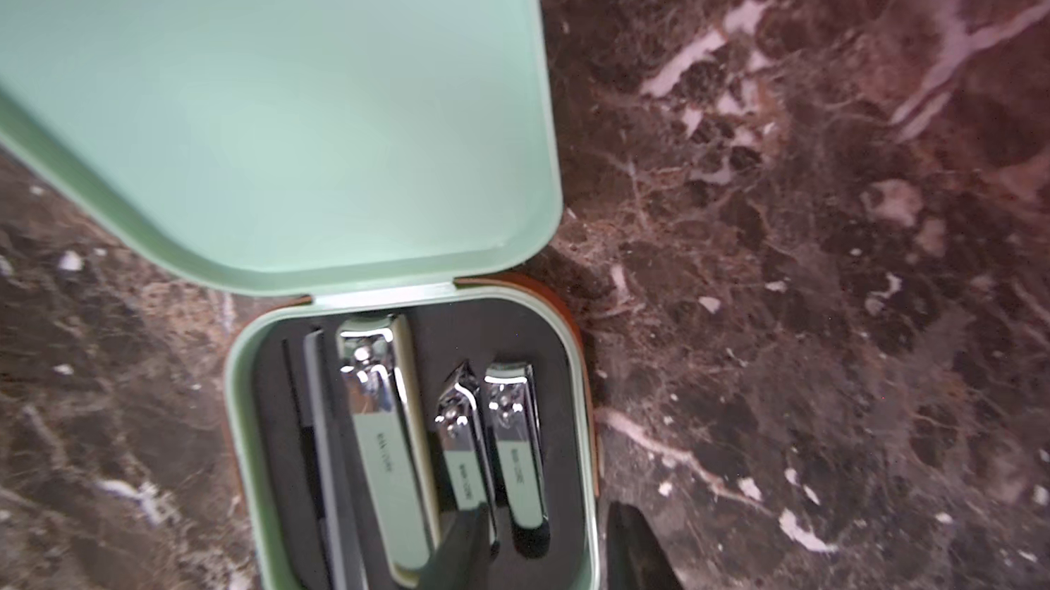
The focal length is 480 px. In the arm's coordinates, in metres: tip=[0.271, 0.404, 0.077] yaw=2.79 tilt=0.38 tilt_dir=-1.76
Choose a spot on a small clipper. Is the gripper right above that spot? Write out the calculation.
Small clipper: pixel (515, 444)
Going straight down, the gripper lands at: (555, 428)
Gap right in the picture ≈ -0.012 m
Gap up in the picture ≈ -0.003 m
Picture right, in the arm's axes = (cos(yaw), sin(yaw)) = (cos(2.79), sin(2.79)) = (-0.939, 0.344)
Picture up, in the arm's axes = (-sin(yaw), cos(yaw)) = (-0.344, -0.939)
Move = gap right × picture right + gap up × picture up = -0.012 × (-0.939, 0.344) + (-0.003) × (-0.344, -0.939) = (0.012, -0.001) m
Goal = tip + move = (0.271, 0.404) + (0.012, -0.001) = (0.283, 0.403) m
Distance to move = √(0.012² + (-0.001)²) = 0.012 m
Lined up (within 0.02 m)? 0.012 < 0.02, so yes
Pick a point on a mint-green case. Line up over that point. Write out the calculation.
Mint-green case: pixel (240, 415)
Going straight down, the gripper lands at: (555, 428)
Gap right in the picture ≈ -0.095 m
Gap up in the picture ≈ 0.003 m
Picture right, in the arm's axes = (cos(yaw), sin(yaw)) = (cos(2.79), sin(2.79)) = (-0.939, 0.344)
Picture up, in the arm's axes = (-sin(yaw), cos(yaw)) = (-0.344, -0.939)
Move = gap right × picture right + gap up × picture up = -0.095 × (-0.939, 0.344) + 0.003 × (-0.344, -0.939) = (0.088, -0.035) m
Goal = tip + move = (0.271, 0.404) + (0.088, -0.035) = (0.359, 0.369) m
Distance to move = √(0.088² + (-0.035)²) = 0.095 m
Lined up before the move (within 0.02 m)? 0.095 ≥ 0.02, so no
